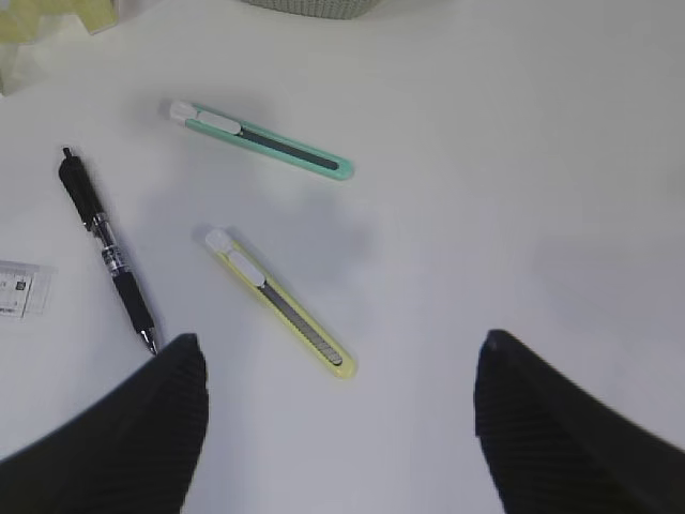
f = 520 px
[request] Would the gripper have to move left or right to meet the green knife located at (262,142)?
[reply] left
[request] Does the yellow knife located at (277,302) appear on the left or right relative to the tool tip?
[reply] left
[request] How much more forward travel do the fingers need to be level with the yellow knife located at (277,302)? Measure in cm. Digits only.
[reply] 18.9
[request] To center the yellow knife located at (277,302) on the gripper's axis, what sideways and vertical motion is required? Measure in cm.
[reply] 3.6 to the left, 10.4 down
